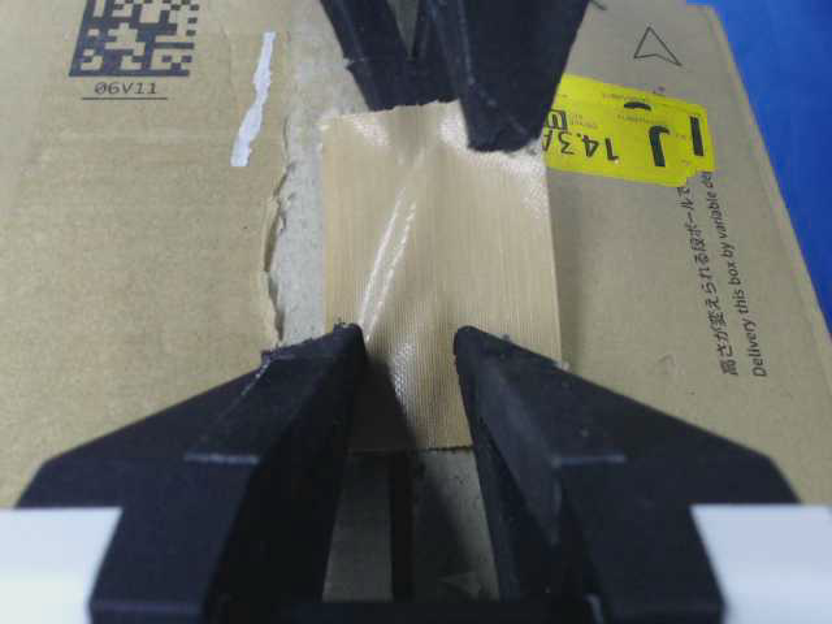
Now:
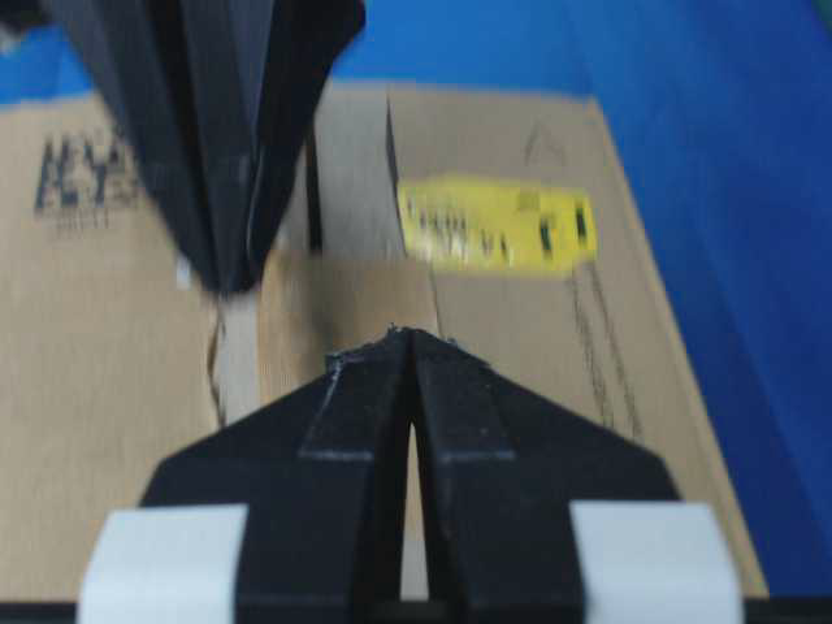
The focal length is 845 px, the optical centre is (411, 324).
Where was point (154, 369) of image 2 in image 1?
[201, 254]
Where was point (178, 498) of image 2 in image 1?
on the gripper
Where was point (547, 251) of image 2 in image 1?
[659, 158]
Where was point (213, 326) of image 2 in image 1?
[273, 214]
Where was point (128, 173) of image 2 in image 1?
[179, 35]
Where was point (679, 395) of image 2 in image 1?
[807, 327]
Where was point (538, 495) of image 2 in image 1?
on the gripper
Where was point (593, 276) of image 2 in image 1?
[709, 189]
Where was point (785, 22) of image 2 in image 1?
out of view
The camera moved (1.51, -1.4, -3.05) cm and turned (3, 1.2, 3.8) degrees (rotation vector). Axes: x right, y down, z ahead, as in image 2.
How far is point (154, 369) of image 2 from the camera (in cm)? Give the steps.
Match in image 1: (201, 254)
Lens distortion: small
With the camera's turn undone = (201, 254) rotated by (-3, -1.2, -3.8) degrees = (180, 313)
Parallax in y = 313 - 369 = -56 px
Pixels from centre = 313 - 324 = -11 px
Depth = (focal length · move down - pixels from centre · move ahead) / parallax = (845 · (-1.4) - (-11) · (-3.05)) / (-56) = (-1183 - 33.55) / (-56) = -1216.55 / (-56) = 21.7 cm
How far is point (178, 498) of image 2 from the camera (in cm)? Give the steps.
Match in image 1: it moves with the camera, so can't triangulate
Depth by eye ≈ 8.7 cm
